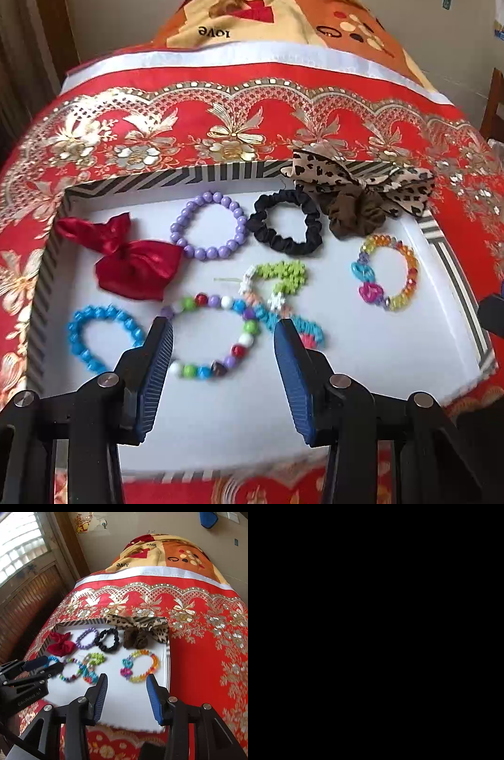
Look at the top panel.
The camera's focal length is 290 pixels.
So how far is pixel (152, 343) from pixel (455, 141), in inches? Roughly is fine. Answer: about 21 inches
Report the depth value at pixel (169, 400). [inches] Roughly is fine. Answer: about 6 inches
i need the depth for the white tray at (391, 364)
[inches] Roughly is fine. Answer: about 7 inches
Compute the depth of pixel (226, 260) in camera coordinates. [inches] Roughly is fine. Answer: about 9 inches
